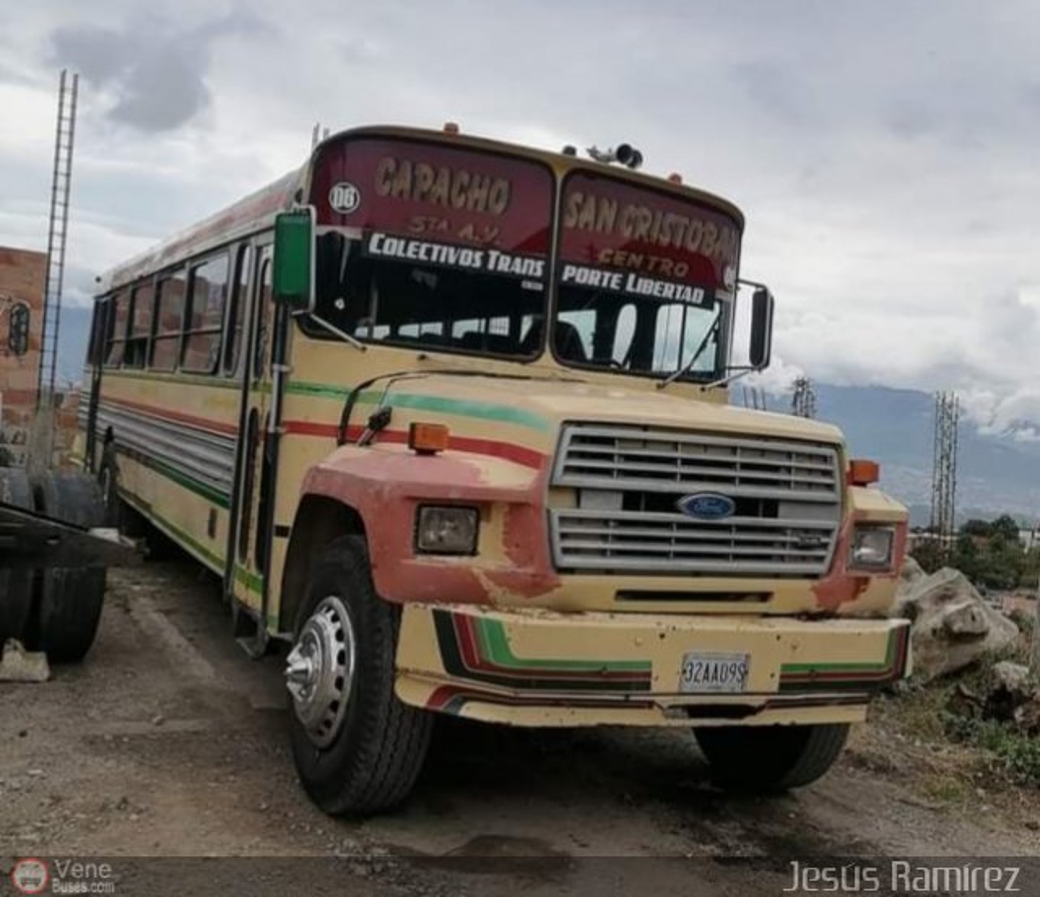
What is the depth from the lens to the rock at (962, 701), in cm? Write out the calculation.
Opposite edges: (946, 705), (983, 705)
True span parallel to the image plane ≈ 22.3 cm
Apparent span = 983 - 946 = 37 px
Focal length ≈ 1170 px
Depth = focal length * true span / apparent span = 1170 * 22.3 / 37 = 705.2 cm
